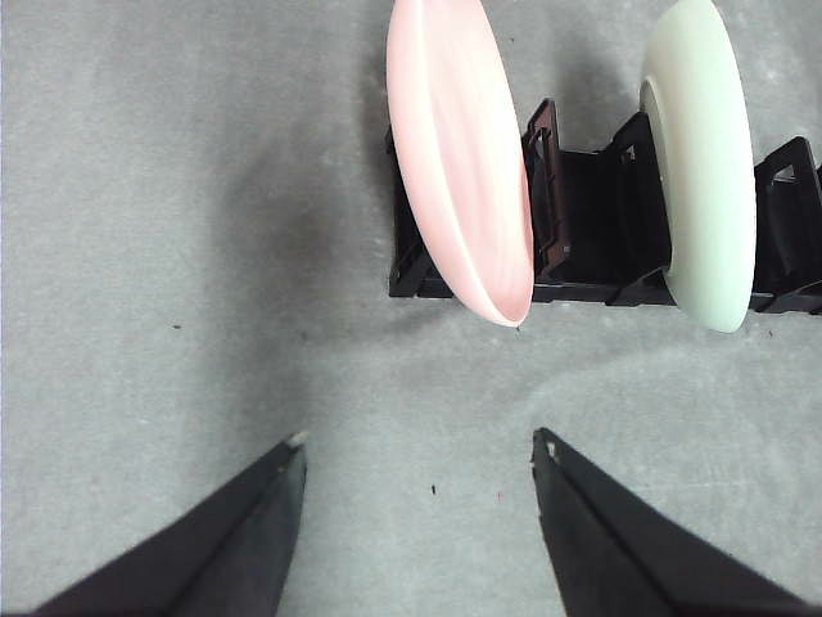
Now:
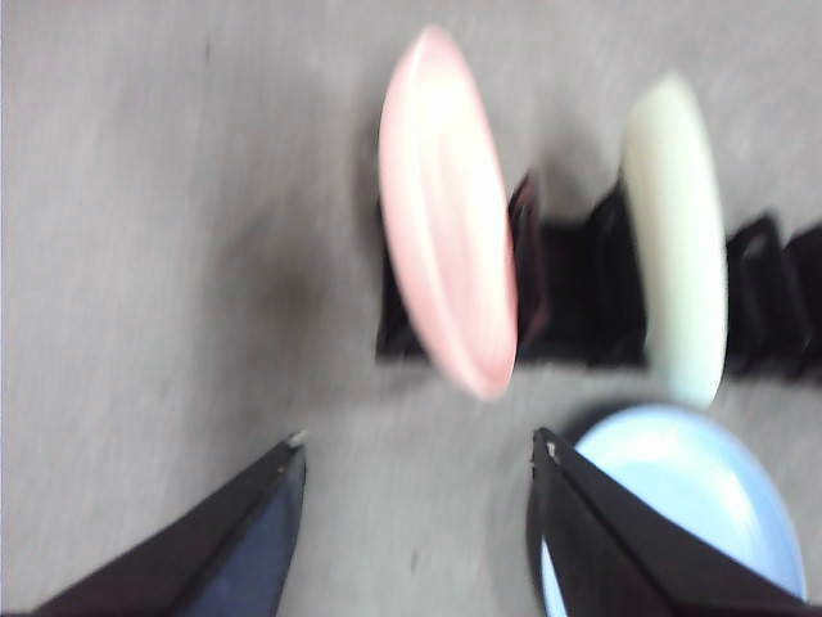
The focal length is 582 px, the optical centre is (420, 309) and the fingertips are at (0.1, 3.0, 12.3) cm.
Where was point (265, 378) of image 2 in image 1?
[277, 316]
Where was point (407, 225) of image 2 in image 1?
[420, 164]
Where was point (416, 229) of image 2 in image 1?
[430, 167]
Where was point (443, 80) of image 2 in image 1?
[451, 9]
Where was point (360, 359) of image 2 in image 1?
[374, 293]
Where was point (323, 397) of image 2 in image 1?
[337, 332]
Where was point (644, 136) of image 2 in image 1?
[669, 56]
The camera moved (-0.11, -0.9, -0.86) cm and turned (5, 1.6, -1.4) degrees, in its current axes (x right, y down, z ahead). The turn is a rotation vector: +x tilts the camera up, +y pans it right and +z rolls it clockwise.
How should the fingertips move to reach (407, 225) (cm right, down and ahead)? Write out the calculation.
Same point in image 1: (420, 164)
Lens distortion: small
Without the rotation = (420, 164) rotated by (-5, -1.6, 1.4) degrees = (407, 217)
Parallax in y = 217 − 225 = -8 px, too small to triangulate
Estimated depth ≈ 25.2 cm
Right of the camera = (x − centre x) × depth / focal length = (407 − 420) × 25.2 / 582 = -0.6 cm
Down from the camera = (y − centre y) × depth / focal length = (225 − 309) × 25.2 / 582 = -3.6 cm
From the fingertips = (right, down, depth) − fingertips = (-0.6, -3.6, 25.2) − (0.1, 3.0, 12.3) = (-0.7, -6.6, 12.9) cm
Between the fingers? no
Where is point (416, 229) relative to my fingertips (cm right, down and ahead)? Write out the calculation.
Same point in image 1: (430, 167)
Lens distortion: small
Without the rotation = (430, 167) rotated by (-5, -1.6, 1.4) degrees = (416, 220)
Parallax in y = 220 − 229 = -9 px, too small to triangulate
Estimated depth ≈ 25.1 cm
Right of the camera = (x − centre x) × depth / focal length = (416 − 420) × 25.1 / 582 = -0.2 cm
Down from the camera = (y − centre y) × depth / focal length = (229 − 309) × 25.1 / 582 = -3.5 cm
From the fingertips = (right, down, depth) − fingertips = (-0.2, -3.5, 25.1) − (0.1, 3.0, 12.3) = (-0.3, -6.5, 12.8) cm
Between the fingers? no
